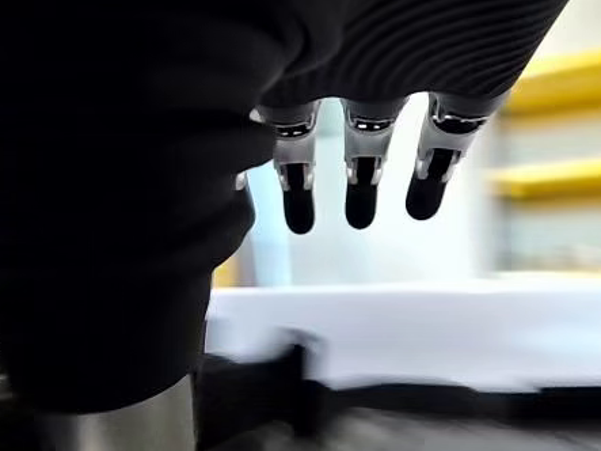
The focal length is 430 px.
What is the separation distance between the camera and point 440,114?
13.3 cm

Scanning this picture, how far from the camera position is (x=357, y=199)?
0.197 metres

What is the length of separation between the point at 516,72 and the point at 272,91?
5.4 centimetres

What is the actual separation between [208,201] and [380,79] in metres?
0.051

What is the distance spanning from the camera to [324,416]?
158mm

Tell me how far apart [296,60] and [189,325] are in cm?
4.6

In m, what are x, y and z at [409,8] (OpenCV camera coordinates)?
(0.018, -0.034, 0.073)

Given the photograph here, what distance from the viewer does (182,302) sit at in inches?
2.50

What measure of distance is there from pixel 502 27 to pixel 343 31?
0.095 ft

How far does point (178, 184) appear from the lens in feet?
0.183

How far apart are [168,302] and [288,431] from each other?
0.345 ft

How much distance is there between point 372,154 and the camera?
0.175 metres

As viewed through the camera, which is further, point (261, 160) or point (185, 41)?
point (261, 160)

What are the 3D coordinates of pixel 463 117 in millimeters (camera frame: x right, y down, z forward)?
(47, -31, 126)

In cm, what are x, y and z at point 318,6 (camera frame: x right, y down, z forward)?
(0.3, -3.0, 6.3)

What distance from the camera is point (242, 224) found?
7.3cm

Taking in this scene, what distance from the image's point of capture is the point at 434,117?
0.454 ft

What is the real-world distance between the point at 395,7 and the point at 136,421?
3.07 inches

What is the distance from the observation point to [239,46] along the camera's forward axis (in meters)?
0.056
